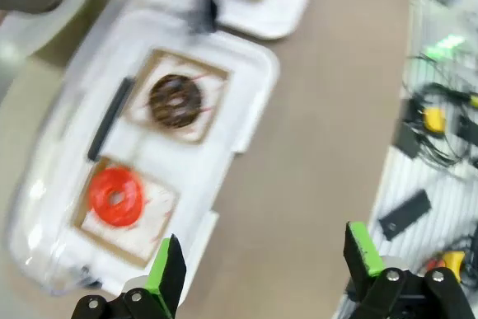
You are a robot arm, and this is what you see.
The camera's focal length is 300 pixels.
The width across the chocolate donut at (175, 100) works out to 0.084 metres.
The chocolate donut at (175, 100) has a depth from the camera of 0.459 metres.
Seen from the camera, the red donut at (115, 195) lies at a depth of 0.429 metres.
